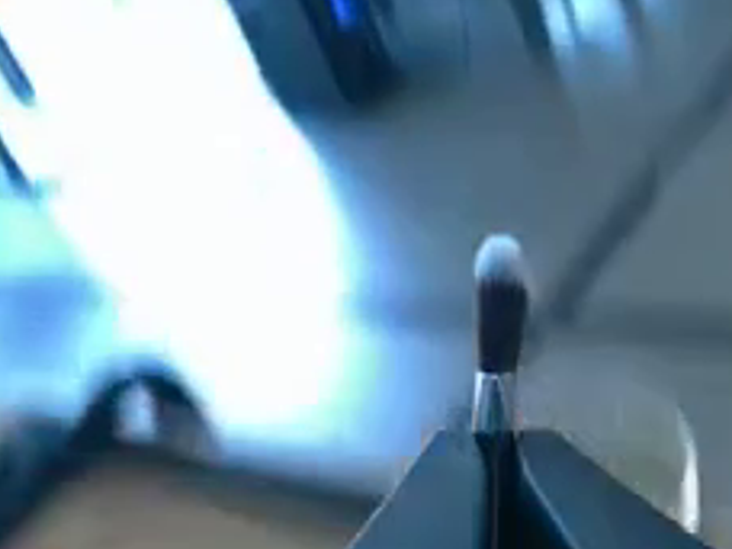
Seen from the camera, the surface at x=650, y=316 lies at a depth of one hundred ninety-seven centimetres.
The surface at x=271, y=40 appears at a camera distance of three hundred fifty-seven centimetres.
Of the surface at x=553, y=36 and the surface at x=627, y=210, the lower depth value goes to the surface at x=627, y=210.
